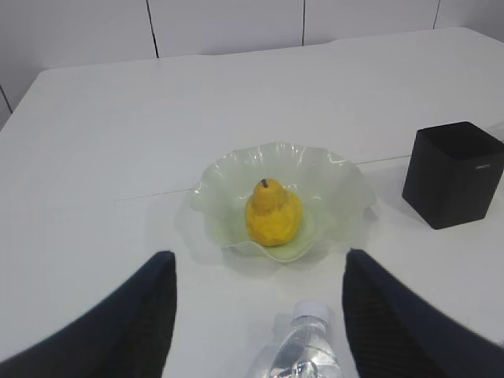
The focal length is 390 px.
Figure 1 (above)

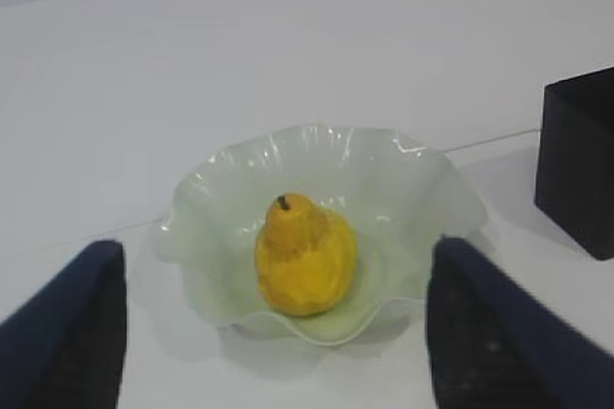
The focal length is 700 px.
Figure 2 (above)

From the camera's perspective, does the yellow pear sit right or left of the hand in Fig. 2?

right

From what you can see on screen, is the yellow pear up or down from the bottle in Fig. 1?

up

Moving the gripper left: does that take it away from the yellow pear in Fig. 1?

yes

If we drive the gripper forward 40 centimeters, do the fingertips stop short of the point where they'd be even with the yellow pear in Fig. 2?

no

